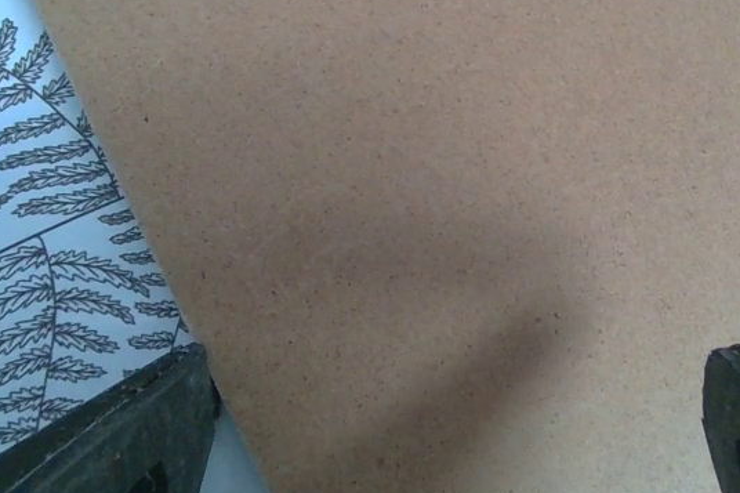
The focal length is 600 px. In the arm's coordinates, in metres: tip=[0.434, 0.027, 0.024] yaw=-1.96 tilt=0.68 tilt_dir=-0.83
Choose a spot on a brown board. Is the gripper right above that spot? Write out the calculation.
Brown board: pixel (559, 102)
Where the gripper would land: (435, 370)
Error right in the picture ~ 0.027 m
Error up in the picture ~ 0.052 m
Picture right, in the arm's axes = (cos(yaw), sin(yaw)) = (cos(-1.96), sin(-1.96)) = (-0.379, -0.925)
Picture up, in the arm's axes = (-sin(yaw), cos(yaw)) = (0.925, -0.379)
Move = error right * picture right + error up * picture up = 0.027 * (-0.379, -0.925) + 0.052 * (0.925, -0.379) = (0.038, -0.045) m
Goal = tip + move = (0.434, 0.027) + (0.038, -0.045) = (0.472, -0.018) m
Length of the move = sqrt(0.038**2 + (-0.045)**2) = 0.059 m
Lined up (within 0.02 m)? 0.059 >= 0.02, so no
